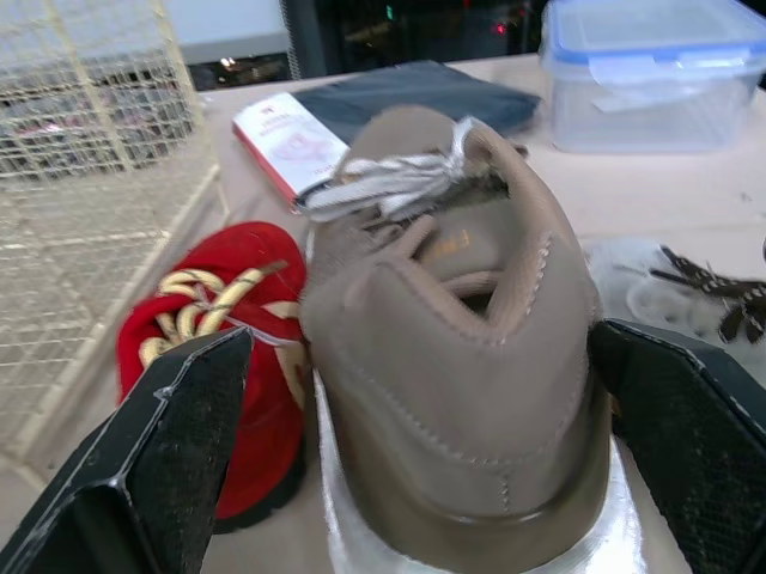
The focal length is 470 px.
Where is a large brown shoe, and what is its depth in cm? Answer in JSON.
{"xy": [450, 307], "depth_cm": 7.9}
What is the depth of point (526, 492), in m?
0.082
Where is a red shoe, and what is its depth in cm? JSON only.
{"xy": [256, 257], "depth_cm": 21.8}
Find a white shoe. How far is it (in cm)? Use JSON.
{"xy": [650, 286], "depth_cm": 18.3}
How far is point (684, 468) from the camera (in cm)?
7.1
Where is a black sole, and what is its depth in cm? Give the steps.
Location: (689, 409)
Opposite edges: (678, 335), (678, 542)
Apparent size = 542 − 335 = 207 px
Real size ≈ 3.2 cm
Distance from the camera = focal length × real size / apparent size = 470 × 3.2 / 207 = 7.3 cm
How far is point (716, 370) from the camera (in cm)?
6.8
